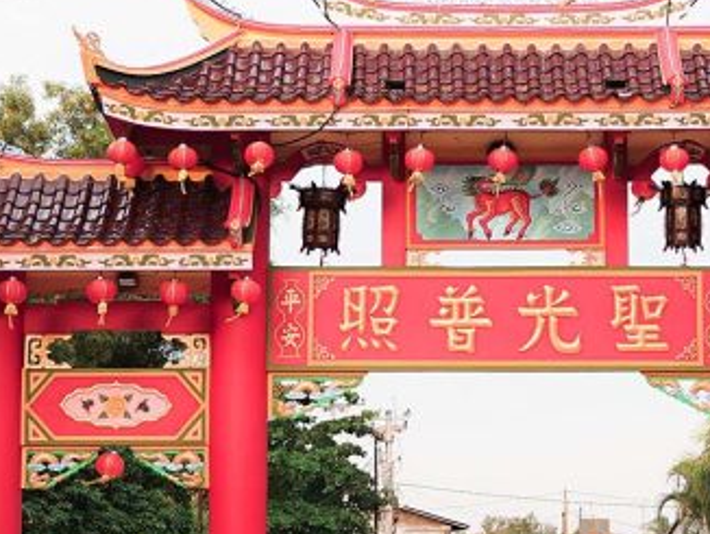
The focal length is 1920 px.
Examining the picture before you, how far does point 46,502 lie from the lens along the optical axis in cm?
2754

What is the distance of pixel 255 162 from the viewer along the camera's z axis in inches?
685

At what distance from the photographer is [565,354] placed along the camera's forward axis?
17636 mm

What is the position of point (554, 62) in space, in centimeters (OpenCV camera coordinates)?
(188, -193, 1804)

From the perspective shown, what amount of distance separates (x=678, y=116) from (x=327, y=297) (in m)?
3.68

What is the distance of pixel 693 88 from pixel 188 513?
17.2 m

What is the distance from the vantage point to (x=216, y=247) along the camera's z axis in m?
17.5

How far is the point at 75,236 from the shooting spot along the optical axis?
702 inches

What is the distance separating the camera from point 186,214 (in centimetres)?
1813

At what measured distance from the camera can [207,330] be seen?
18.0 metres

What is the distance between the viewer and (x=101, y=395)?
59.0ft

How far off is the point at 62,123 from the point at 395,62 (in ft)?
67.8

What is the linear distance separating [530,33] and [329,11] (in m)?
1.96

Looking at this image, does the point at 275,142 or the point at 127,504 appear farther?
the point at 127,504

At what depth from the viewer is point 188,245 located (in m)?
17.5

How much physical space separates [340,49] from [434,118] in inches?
63.2

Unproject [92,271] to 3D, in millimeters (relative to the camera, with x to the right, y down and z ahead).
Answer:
(-2367, 42, 17596)

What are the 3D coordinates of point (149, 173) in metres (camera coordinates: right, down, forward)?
(-1.92, -0.88, 18.21)

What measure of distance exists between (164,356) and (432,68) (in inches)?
677

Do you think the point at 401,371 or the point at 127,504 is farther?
the point at 127,504

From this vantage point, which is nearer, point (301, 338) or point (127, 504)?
point (301, 338)
